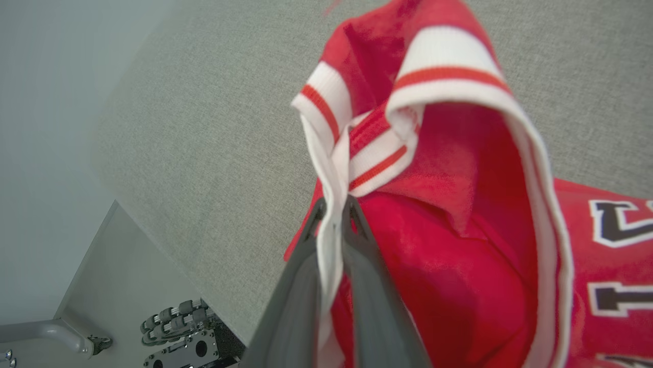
Which is farther out, the spot at (592, 44) or the spot at (157, 147)? -> The spot at (157, 147).
From the camera's point of view, which is nearer: the spot at (153, 143) or the spot at (239, 165)? -> The spot at (239, 165).
What's the straight distance from the spot at (517, 30) over to the spot at (157, 147)? -> 34.2 cm.
Give me the range from the camera to the spot at (196, 244). -> 22.0 cm.
The spot at (215, 88) is how far from the camera? -> 26.6 cm.
What's the straight distance from the spot at (196, 244) over to the spot at (239, 165)? -> 7.9 cm.
Estimate the distance between the camera and the spot at (517, 30). -> 17.0 cm.
